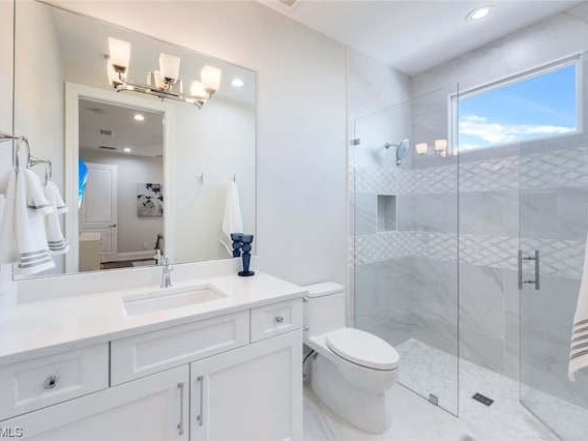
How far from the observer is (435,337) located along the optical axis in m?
2.54

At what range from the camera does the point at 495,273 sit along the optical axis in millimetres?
2278

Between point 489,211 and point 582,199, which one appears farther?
point 489,211

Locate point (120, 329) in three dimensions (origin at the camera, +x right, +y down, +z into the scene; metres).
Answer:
(-0.57, 0.36, 0.88)

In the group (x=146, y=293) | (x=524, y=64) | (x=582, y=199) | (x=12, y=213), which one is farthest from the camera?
(x=524, y=64)

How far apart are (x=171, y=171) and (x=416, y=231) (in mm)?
2179

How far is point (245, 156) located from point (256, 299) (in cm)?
97

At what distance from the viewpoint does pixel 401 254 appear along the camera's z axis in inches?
103

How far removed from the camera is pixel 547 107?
2018 mm

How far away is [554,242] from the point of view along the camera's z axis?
1.85m

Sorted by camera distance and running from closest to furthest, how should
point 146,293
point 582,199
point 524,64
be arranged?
1. point 146,293
2. point 582,199
3. point 524,64

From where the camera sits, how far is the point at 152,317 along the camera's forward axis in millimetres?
980

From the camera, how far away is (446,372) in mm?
2168

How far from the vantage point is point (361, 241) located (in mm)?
2392

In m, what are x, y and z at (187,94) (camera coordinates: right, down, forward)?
(-0.63, -0.74, 1.58)

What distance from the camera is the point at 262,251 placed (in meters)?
1.85

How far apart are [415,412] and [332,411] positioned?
534mm

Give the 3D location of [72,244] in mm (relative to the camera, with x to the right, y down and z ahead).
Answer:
(-1065, 117, 1268)

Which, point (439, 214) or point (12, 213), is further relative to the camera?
point (439, 214)

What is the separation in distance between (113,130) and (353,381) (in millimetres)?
1915

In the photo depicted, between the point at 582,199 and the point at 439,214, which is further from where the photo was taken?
the point at 439,214

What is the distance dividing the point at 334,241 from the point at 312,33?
1.62 metres

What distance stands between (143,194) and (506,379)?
2.91 m
